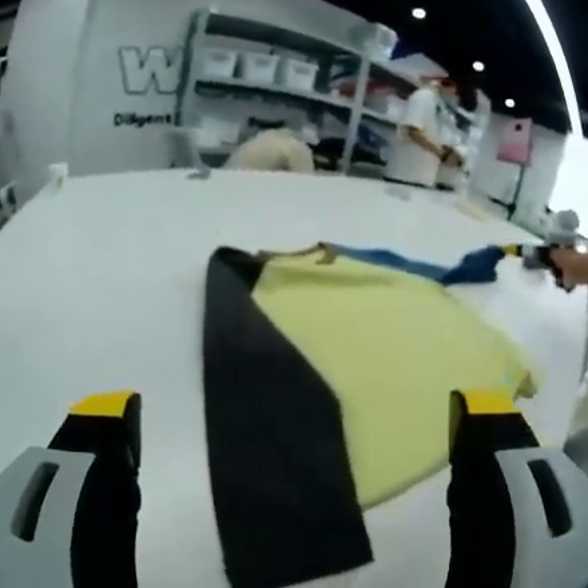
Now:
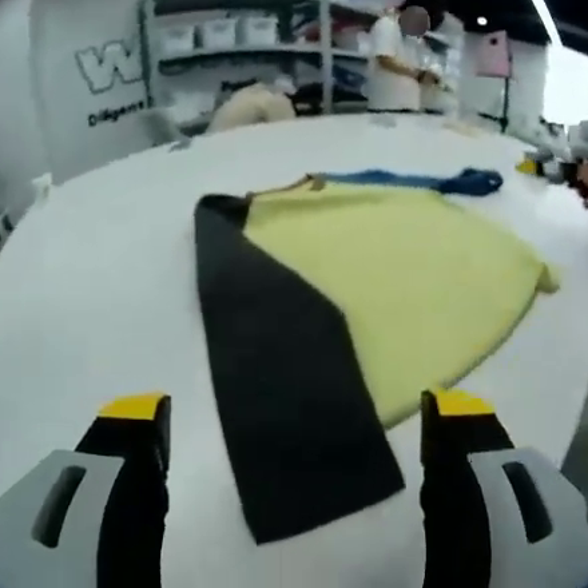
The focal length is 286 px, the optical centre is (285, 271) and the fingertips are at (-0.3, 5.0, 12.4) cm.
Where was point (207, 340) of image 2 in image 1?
[205, 396]
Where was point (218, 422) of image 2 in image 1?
[208, 477]
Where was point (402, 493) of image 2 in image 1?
[371, 566]
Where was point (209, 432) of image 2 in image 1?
[198, 480]
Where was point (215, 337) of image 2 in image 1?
[214, 398]
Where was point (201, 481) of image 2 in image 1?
[187, 524]
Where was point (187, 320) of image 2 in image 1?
[185, 368]
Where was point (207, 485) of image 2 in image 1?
[192, 530]
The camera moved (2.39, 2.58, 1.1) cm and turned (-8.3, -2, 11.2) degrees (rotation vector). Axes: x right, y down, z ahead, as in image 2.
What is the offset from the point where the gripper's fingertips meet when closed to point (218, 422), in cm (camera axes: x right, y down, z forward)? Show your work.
Match in image 1: (208, 477)
Lens distortion: large, but it has little effect on this depth
Corrected for the turn = (208, 477) rotated by (8.3, 2, -11.2) degrees = (258, 428)
Shift in x = 258 - 218 = 40 px
Pixels from centre = 258 - 285 = -27 px
Depth = (focal length * move right - pixels from centre * move ahead) / shift = (286 * 2.39 - (-27) * 1.1) / 40 = (683.54 - (-29.7)) / 40 = 713.24 / 40 = 17.8 cm
Right of the camera ~ -4.7 cm
Down from the camera ~ 10.7 cm
From the fingertips = (right, down, depth) - fingertips = (-4.7, 10.7, 17.8) - (-0.3, 5.0, 12.4) = (-4.4, 5.7, 5.4) cm
If I closed now, would that point be between the fingertips? no
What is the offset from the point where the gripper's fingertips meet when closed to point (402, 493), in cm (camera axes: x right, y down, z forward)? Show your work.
Match in image 1: (371, 566)
Lens distortion: too large to triangulate
Depth by eye ~ 13.3 cm
Right of the camera ~ 7.8 cm
Down from the camera ~ 14.6 cm
From the fingertips = (right, down, depth) - fingertips = (7.8, 14.6, 13.3) - (-0.3, 5.0, 12.4) = (8.1, 9.6, 0.9) cm
If I closed now, would that point be between the fingertips? no
